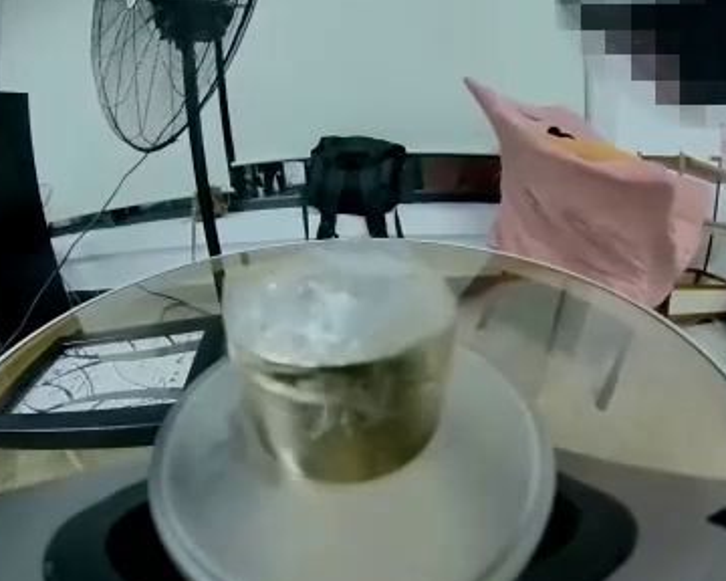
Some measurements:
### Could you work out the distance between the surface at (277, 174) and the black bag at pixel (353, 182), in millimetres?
roughly 470 mm

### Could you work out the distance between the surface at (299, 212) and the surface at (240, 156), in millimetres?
roughly 391 mm

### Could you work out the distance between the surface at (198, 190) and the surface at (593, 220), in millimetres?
roughly 1008 mm

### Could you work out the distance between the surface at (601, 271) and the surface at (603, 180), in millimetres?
roughly 229 mm

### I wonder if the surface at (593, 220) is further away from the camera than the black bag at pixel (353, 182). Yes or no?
no

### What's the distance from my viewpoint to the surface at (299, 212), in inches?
56.2 in or so.

